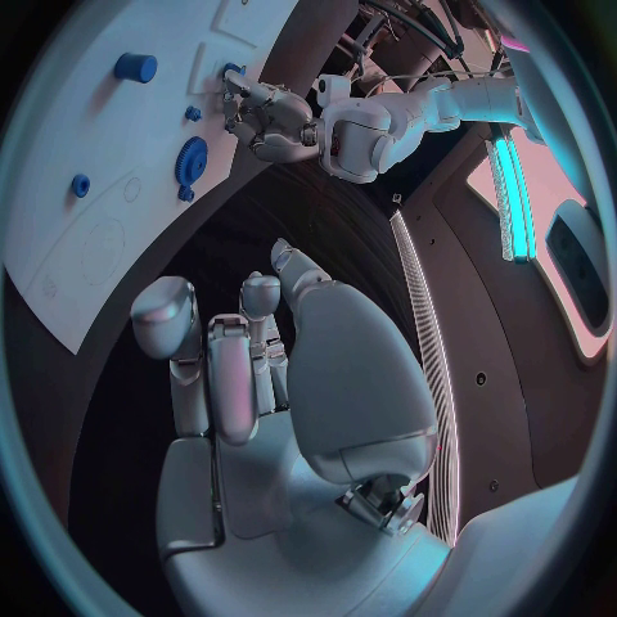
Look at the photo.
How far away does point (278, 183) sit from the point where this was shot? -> It's 1.29m away.
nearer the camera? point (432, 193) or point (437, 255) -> Point (437, 255) is closer to the camera.
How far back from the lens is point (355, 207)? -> Roughly 1.95m from the viewpoint.
